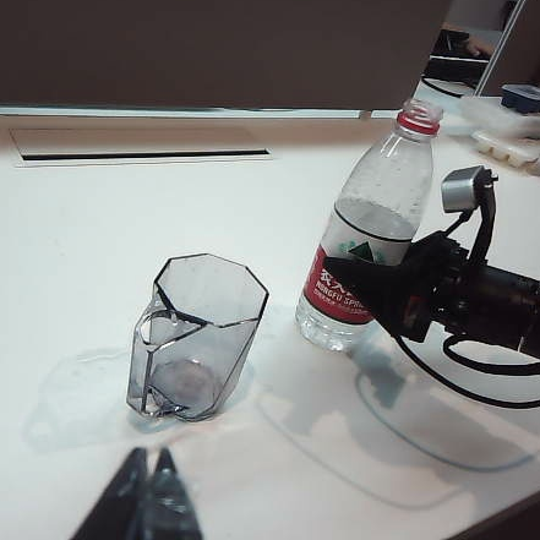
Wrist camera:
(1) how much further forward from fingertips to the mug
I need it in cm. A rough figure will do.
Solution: 22cm.
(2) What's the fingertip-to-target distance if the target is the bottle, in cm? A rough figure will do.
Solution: 37cm.
